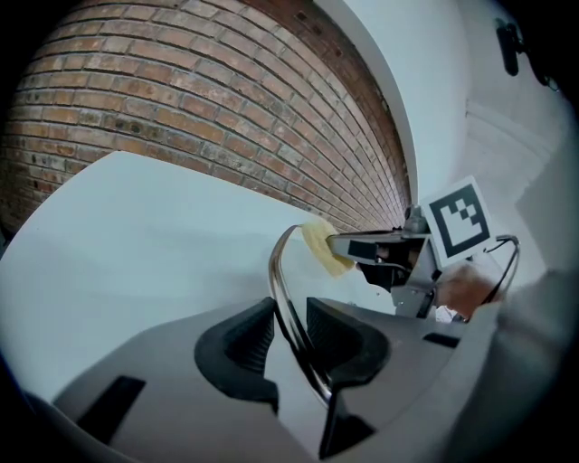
The segment joining the surface at (251, 125) and the sponge at (320, 247) has a length of 18.1 inches.
Weighing the sponge at (320, 247) against the surface at (207, 140) for camera distance, the nearer is the sponge at (320, 247).
Measured from the camera, the farther of the surface at (251, 223) and the surface at (380, 132) is the surface at (380, 132).
The range from the camera to the surface at (251, 125) is 15.2 inches.
The 3D distance between the surface at (207, 140) and the surface at (372, 177) comes to 37.9 inches.
The actual distance between the surface at (380, 132) and the surface at (235, 124) is close to 30.1 inches.
